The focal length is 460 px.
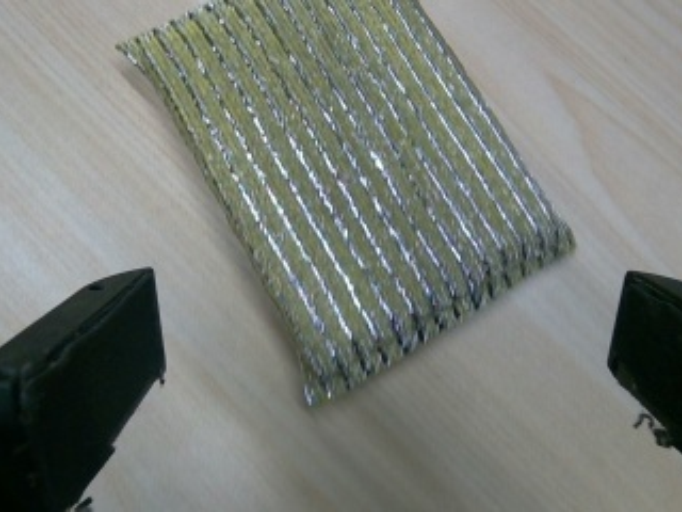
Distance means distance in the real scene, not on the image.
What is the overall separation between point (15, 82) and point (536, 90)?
6.92 inches

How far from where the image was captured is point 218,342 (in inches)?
5.45

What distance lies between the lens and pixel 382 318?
0.440 ft

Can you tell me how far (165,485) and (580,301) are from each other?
0.14m

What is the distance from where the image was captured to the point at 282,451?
134 millimetres

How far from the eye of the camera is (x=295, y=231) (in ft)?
0.46

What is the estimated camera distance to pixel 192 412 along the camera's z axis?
0.13 metres

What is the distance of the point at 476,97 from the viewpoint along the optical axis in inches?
6.17

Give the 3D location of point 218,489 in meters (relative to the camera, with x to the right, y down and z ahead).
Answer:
(-0.034, 0.066, 0.130)

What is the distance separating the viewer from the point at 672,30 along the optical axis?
17.1 cm

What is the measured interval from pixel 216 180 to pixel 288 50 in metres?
0.05

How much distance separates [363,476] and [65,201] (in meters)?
0.12

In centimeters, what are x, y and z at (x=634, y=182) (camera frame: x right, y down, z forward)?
(10.1, -2.5, 15.8)

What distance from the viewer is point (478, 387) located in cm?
14.1

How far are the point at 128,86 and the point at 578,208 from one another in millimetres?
156

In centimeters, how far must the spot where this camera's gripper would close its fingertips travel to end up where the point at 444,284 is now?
3.4

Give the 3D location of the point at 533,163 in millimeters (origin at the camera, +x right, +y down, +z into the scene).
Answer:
(66, -32, 157)

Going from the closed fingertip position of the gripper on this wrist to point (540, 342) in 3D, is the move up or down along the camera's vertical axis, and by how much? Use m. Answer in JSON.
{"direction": "down", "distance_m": 0.021}

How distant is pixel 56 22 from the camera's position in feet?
0.51

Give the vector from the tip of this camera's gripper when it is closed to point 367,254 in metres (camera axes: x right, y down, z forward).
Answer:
(-0.002, -0.007, 0.027)

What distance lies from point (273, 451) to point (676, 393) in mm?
101

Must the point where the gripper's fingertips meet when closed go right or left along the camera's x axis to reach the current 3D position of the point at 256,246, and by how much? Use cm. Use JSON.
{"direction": "left", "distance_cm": 3.5}
